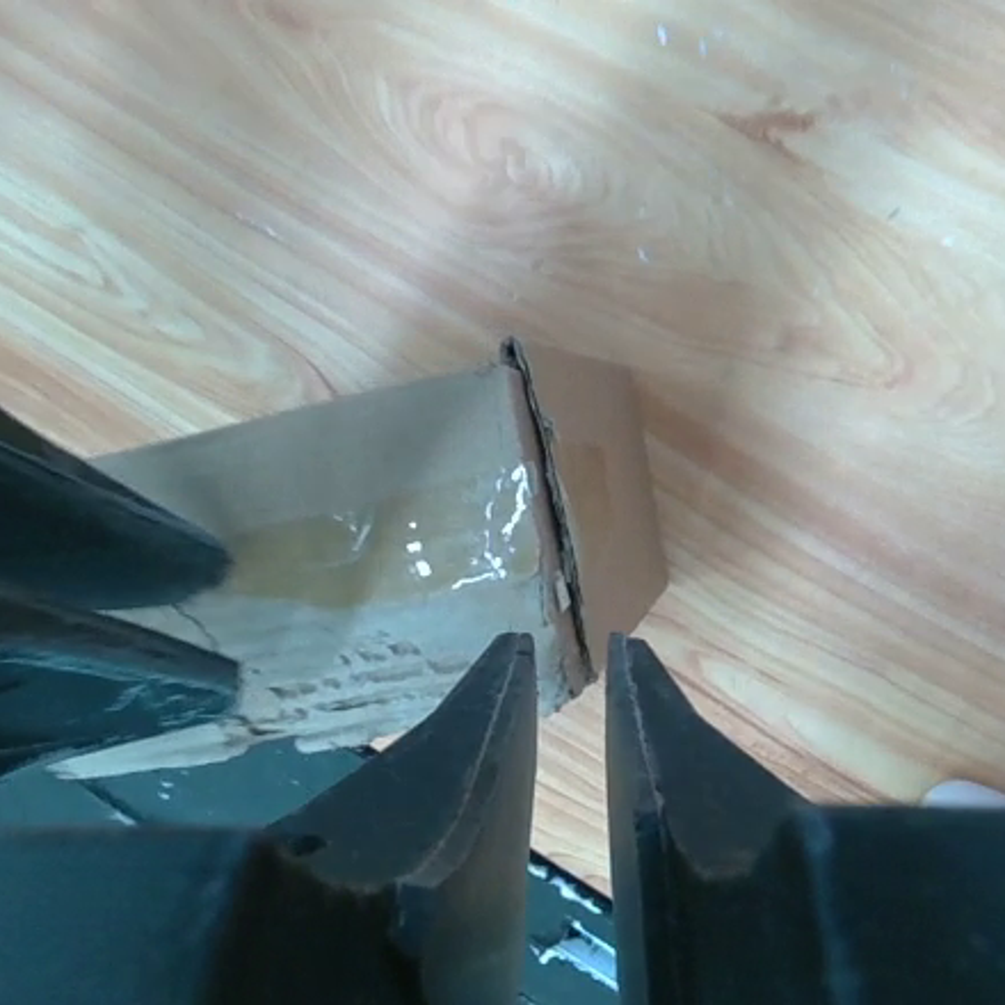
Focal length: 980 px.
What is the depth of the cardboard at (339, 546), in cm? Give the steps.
True span: about 5.9 cm
Edges: (316, 405), (372, 739)
Span in the image = sqrt((372 - 316)^2 + (739 - 405)^2) = 339 px
Distance = focal length * true span / span in the image = 980 * 5.9 / 339 = 17.1 cm
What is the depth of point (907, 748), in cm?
25.7
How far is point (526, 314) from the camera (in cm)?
26.4
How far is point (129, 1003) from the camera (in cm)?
3.2
